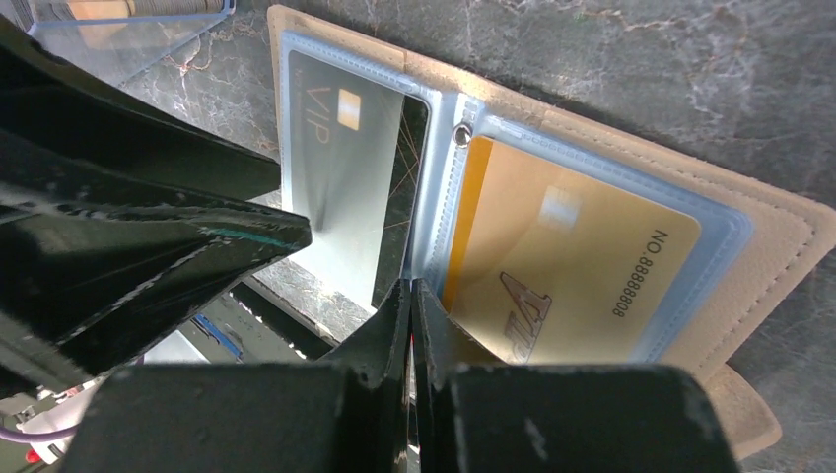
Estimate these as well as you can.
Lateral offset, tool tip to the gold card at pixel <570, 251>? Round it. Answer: Right by 4 cm.
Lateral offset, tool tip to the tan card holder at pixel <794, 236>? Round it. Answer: Right by 7 cm.
